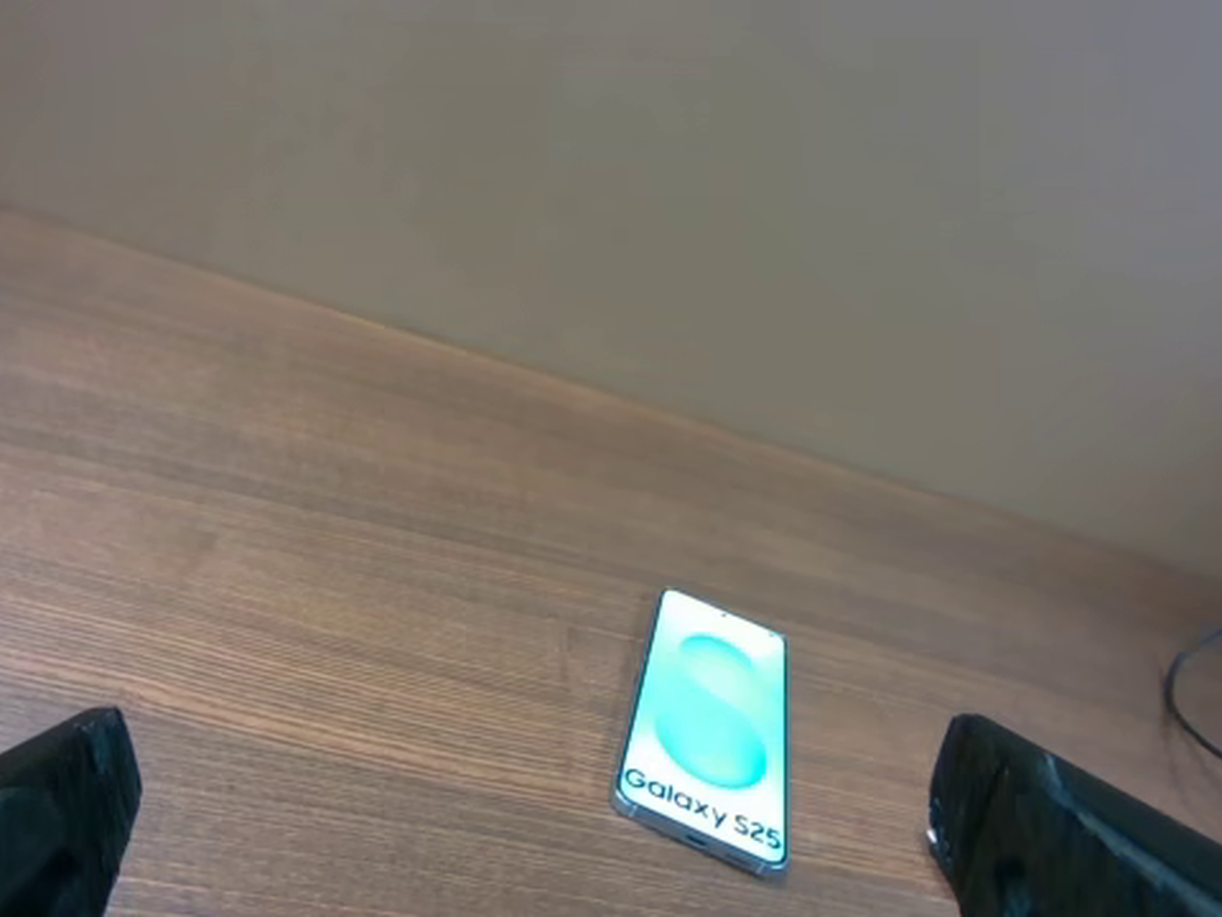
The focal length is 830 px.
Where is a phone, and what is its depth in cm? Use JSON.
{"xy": [703, 767], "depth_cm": 33.6}
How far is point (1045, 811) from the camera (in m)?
0.08
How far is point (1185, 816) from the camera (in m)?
0.42
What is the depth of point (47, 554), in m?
0.32
